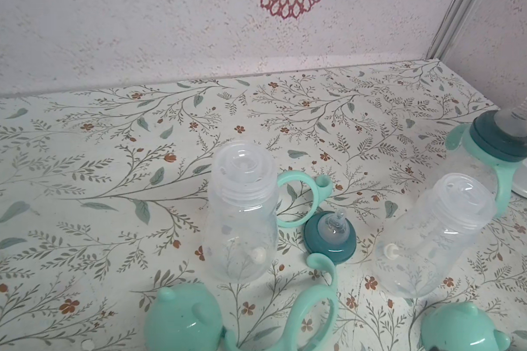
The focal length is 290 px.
The distance from the camera to the baby bottle at pixel 420,245 is 0.28 m.
End to end, the baby bottle at pixel 420,245 spans about 0.14 m.
